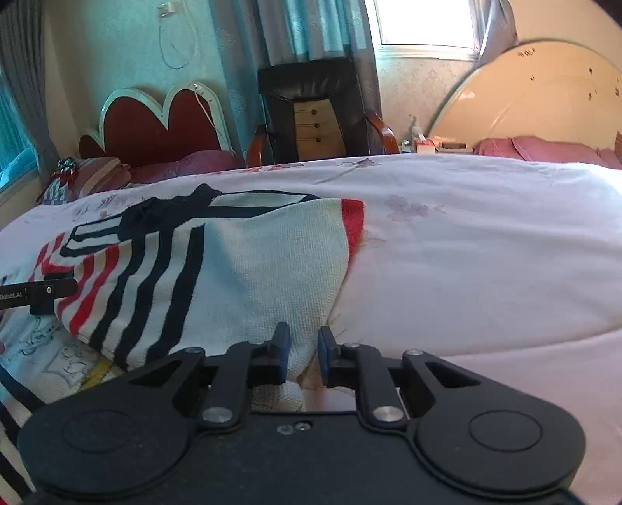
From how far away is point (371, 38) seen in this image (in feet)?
3.15

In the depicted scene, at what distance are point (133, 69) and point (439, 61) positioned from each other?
1.75m

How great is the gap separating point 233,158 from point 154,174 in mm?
482

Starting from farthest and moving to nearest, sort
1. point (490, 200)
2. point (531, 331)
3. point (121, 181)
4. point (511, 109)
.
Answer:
point (121, 181) > point (511, 109) > point (490, 200) > point (531, 331)

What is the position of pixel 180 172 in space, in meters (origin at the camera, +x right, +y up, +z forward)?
(-0.673, 0.498, 1.373)

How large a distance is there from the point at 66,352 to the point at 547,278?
0.38 meters

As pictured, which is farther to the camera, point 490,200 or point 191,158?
point 191,158

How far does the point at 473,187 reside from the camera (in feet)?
0.85

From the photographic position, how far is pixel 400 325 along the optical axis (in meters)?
0.16

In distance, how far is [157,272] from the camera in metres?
0.23

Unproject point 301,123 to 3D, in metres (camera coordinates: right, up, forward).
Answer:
(-0.029, 0.606, 1.120)

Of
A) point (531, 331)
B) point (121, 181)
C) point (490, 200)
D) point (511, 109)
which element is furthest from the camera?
point (121, 181)

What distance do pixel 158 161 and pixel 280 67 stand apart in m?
1.04

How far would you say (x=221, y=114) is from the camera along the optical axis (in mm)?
1367

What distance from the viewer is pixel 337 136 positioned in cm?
115.0

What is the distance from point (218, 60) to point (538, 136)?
67.63 inches

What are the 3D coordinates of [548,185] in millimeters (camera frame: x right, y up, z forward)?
(281, 95, 242)

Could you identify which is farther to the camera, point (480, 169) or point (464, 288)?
point (480, 169)

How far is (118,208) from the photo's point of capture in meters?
0.39

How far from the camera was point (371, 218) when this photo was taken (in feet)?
0.81

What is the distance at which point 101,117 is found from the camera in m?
1.44

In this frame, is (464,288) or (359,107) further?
(359,107)

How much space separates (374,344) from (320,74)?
1217 millimetres
